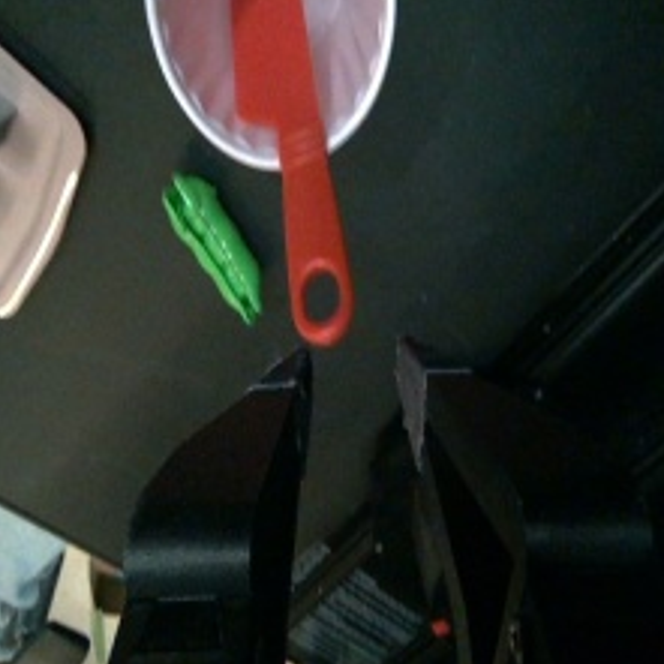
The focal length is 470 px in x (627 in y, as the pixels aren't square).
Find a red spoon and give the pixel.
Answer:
(304, 172)

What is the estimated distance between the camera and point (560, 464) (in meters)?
0.080

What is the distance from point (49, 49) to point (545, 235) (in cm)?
34.3

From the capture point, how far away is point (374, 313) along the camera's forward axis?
37.0 centimetres

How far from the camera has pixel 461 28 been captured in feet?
0.925

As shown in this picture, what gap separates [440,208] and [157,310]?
218 mm

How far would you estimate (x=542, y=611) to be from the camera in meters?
0.071

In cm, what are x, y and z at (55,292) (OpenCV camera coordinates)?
(-20.6, -2.2, 34.9)

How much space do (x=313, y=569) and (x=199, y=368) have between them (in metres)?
0.225

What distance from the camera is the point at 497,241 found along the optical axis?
34.5 cm

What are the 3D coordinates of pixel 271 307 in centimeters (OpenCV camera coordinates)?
(-4.6, -1.4, 36.3)

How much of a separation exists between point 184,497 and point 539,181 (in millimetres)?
316

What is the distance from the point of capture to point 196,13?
0.694 feet

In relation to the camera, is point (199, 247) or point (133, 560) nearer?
point (133, 560)

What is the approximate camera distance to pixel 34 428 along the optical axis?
406mm

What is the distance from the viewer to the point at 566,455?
8.2cm

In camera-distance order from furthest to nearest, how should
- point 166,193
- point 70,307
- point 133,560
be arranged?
point 70,307 → point 166,193 → point 133,560

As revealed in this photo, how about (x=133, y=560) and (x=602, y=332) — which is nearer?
(x=133, y=560)
